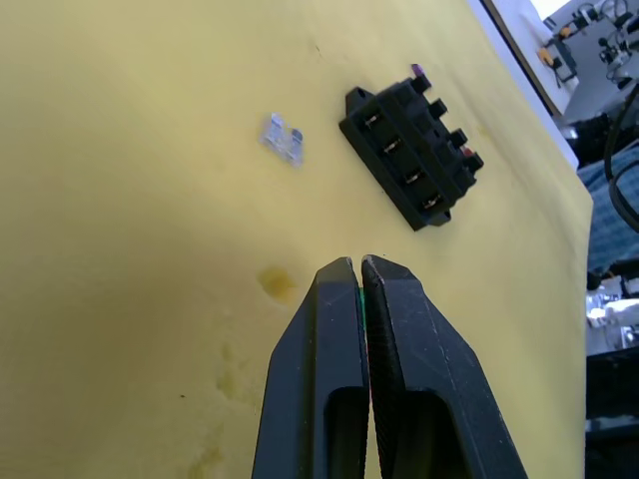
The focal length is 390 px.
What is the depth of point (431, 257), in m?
0.193
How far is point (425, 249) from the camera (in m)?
0.192
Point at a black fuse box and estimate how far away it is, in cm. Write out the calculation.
Pixel: (417, 160)
Edge pixels: (377, 94), (452, 205)
Span in the image = sqrt((452 - 377)^2 + (205 - 94)^2) = 134 px
Actual span ≈ 6.1 cm
Depth = focal length * actual span / span in the image = 390 * 6.1 / 134 = 17.8 cm
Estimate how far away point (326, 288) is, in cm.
7.6
